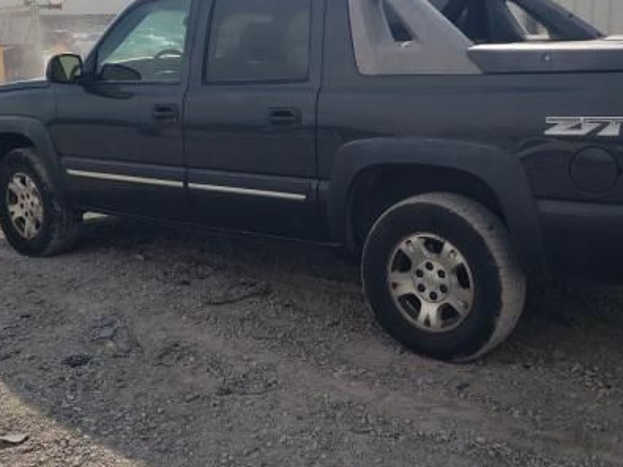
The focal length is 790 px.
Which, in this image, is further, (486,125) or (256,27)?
(256,27)

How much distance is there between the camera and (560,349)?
390cm

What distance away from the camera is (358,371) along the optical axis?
3.83m

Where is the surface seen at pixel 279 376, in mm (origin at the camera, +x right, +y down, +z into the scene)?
(-147, 681, 3837)

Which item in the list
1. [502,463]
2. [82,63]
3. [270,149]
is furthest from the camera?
[82,63]

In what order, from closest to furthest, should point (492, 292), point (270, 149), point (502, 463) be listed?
point (502, 463), point (492, 292), point (270, 149)

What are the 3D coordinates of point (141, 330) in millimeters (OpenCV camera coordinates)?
(-938, 533, 4498)

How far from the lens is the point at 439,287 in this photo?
373 centimetres

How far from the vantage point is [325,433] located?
129 inches

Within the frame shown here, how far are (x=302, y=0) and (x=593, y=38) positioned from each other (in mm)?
2053

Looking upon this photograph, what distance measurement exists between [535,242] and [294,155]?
1.40m

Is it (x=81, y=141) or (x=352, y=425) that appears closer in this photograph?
(x=352, y=425)

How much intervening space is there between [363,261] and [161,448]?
4.32 feet

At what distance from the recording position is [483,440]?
3137mm

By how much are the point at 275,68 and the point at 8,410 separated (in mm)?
2114

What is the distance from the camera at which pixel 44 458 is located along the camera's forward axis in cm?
327

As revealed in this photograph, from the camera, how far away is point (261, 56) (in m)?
4.34

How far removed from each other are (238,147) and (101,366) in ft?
4.43

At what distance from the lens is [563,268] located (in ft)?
11.1

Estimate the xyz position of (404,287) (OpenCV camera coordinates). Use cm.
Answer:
(46, 27, 385)

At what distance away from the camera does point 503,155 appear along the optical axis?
11.0 ft

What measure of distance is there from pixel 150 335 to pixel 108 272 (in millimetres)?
1267
